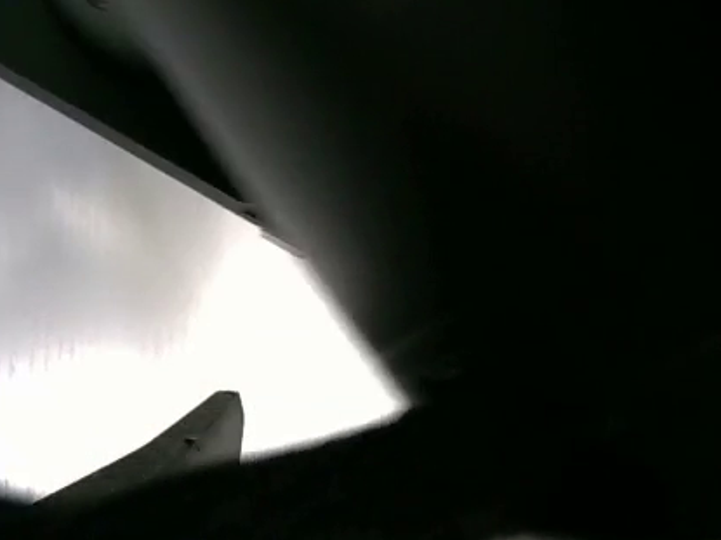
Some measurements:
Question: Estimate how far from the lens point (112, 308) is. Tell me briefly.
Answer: 24.0 cm or so.

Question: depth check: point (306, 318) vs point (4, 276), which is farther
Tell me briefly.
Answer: Point (306, 318) is deeper.

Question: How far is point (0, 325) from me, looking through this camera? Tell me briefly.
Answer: Looks like 22.1 cm.

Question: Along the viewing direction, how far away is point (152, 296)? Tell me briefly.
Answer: Looks like 24.7 cm.

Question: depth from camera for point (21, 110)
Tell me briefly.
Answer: About 21.9 cm.

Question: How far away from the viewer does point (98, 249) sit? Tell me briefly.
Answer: I'd say 23.5 cm.

